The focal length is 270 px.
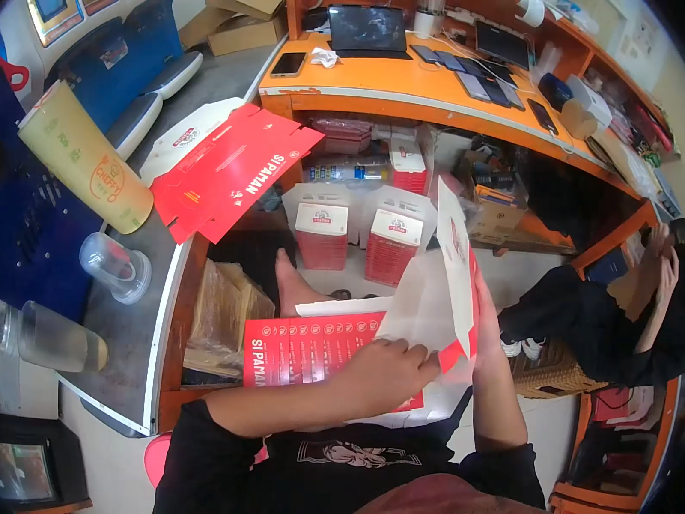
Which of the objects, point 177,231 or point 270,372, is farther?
point 270,372

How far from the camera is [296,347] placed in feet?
1.442

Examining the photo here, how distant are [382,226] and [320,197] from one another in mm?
234

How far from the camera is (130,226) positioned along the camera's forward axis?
35.7cm

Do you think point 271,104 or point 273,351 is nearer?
point 273,351

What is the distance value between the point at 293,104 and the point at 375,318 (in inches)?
21.45

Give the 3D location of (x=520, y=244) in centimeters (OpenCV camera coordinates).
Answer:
(93.9, -6.1, 116.7)

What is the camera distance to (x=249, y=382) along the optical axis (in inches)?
16.41

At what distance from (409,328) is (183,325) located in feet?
1.205

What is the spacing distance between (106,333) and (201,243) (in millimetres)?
250

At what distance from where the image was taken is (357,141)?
3.881 feet

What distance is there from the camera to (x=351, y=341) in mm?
437

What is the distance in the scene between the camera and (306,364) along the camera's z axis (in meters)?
0.426

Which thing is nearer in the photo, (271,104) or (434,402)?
(434,402)

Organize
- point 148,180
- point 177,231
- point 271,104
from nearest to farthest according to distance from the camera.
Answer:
point 177,231 < point 148,180 < point 271,104

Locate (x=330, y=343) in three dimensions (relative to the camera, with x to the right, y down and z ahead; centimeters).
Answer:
(-2.0, 14.9, 43.8)

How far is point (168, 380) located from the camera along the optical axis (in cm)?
30.8

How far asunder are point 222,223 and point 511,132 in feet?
2.546

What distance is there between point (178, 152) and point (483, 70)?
3.239ft

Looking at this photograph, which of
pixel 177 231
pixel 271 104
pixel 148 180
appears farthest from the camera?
pixel 271 104

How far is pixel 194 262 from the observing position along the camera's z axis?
405 mm

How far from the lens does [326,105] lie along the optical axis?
585mm

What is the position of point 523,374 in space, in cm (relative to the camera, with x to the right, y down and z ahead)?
(71.0, 45.2, 77.2)
